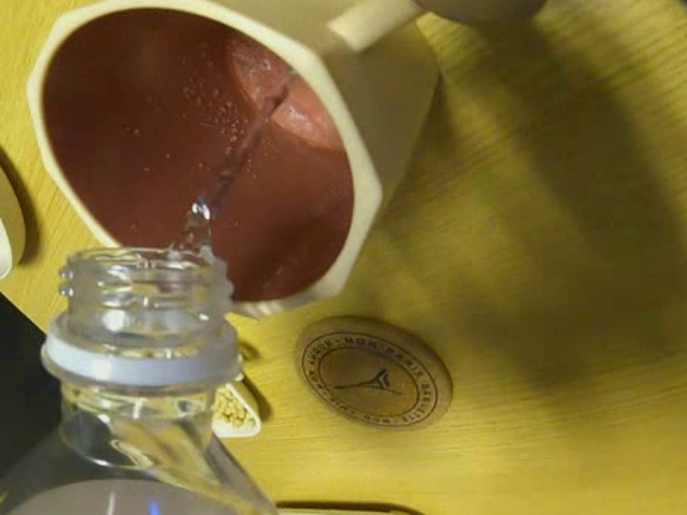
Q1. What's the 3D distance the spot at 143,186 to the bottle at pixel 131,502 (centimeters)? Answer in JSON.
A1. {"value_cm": 10.3}

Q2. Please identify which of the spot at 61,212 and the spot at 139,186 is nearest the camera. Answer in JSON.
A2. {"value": "spot at 139,186"}

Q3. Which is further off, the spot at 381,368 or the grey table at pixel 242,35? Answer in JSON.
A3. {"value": null}

